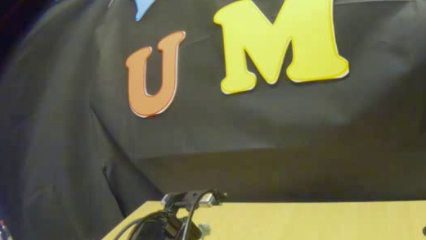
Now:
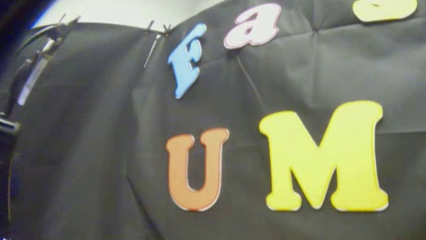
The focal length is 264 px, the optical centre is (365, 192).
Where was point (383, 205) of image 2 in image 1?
[344, 72]
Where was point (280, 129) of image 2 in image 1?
[234, 16]
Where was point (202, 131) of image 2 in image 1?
[159, 39]
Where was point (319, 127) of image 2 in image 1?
[274, 7]
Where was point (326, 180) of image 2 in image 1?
[281, 54]
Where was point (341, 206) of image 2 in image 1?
[298, 78]
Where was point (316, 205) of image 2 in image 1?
[272, 80]
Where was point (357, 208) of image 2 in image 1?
[315, 77]
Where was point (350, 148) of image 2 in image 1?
[306, 19]
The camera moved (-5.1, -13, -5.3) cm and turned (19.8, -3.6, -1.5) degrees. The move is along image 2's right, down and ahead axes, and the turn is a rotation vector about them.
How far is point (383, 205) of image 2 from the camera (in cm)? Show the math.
Same point in image 1: (344, 72)
Lens distortion: too large to triangulate
Estimated depth ≈ 65.1 cm
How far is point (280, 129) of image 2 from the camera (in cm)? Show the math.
Same point in image 1: (234, 16)
Lens distortion: too large to triangulate
Estimated depth ≈ 68.0 cm
